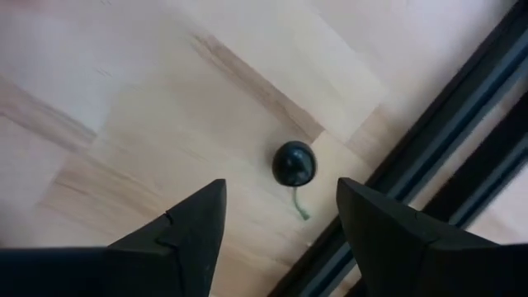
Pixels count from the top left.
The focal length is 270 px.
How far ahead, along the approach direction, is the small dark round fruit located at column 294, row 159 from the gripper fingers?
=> approx. 3.8 cm
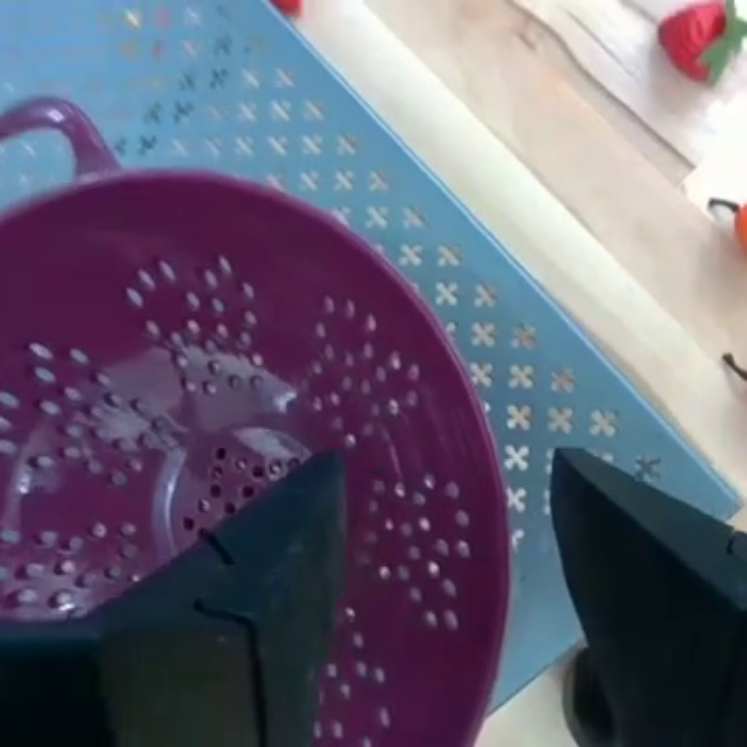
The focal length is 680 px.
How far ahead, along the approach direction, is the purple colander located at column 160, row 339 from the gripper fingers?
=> approx. 7.5 cm
